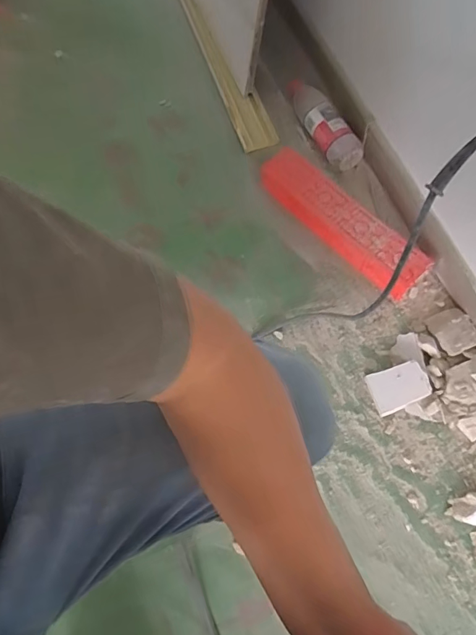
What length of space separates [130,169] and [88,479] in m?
0.76

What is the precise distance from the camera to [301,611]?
1.018ft

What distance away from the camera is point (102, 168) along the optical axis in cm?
96.8

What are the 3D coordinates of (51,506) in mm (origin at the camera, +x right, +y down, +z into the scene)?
(-145, 147, 353)

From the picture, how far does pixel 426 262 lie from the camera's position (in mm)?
754

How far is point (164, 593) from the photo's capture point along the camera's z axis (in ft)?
2.25

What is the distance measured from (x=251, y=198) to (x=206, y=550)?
593 mm

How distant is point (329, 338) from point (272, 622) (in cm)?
42.5

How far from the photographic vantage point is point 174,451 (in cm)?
37.2

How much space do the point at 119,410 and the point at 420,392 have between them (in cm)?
50.5

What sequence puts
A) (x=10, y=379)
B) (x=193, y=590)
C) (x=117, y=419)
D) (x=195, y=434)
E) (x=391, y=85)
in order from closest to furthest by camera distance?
1. (x=10, y=379)
2. (x=195, y=434)
3. (x=117, y=419)
4. (x=193, y=590)
5. (x=391, y=85)

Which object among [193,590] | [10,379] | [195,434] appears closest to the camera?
[10,379]

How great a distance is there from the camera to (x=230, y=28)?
973 mm

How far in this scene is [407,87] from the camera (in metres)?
1.06

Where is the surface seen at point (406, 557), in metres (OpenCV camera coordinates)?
(0.241, 0.343, 0.651)

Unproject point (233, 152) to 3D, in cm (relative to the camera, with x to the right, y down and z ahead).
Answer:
(-0.9, -33.0, 91.1)

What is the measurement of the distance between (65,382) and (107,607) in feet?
2.13

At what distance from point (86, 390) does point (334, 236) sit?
2.151ft

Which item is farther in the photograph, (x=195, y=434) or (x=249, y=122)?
(x=249, y=122)

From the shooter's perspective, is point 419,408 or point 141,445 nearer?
point 141,445

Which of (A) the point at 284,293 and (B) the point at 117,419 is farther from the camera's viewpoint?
(A) the point at 284,293

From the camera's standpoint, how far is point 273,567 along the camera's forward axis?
1.019 feet

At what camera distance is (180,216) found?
2.891 feet
